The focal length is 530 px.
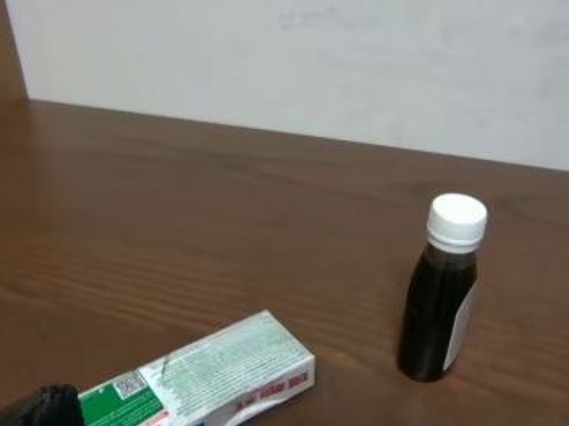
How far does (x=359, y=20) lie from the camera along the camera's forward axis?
21.67 inches

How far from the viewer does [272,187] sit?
52.6 cm

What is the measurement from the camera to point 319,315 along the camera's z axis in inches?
14.36

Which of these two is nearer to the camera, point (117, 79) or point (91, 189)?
point (91, 189)

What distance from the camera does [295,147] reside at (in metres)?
0.609

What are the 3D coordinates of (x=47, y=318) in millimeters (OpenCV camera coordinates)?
(-158, 71, 362)

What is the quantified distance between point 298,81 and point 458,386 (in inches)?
15.72

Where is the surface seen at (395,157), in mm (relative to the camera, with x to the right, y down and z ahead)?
(126, -63, 590)

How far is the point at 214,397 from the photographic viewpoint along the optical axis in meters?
0.266

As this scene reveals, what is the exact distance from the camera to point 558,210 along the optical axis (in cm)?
49.3

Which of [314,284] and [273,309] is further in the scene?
[314,284]

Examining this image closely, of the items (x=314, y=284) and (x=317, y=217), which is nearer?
(x=314, y=284)

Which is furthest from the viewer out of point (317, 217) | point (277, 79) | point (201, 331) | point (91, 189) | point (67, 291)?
point (277, 79)

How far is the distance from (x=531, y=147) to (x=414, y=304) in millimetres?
353

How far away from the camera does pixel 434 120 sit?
0.578 metres

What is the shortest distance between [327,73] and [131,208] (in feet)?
0.857

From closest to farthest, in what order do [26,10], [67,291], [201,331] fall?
1. [201,331]
2. [67,291]
3. [26,10]

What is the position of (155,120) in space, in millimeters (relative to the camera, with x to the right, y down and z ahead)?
(-160, -117, 676)

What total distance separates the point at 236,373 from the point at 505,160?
428mm

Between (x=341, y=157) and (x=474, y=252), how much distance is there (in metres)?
0.328

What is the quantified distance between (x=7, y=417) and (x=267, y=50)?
1.837 feet

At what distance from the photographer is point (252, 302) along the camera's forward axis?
37.7cm

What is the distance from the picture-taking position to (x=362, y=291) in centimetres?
38.8
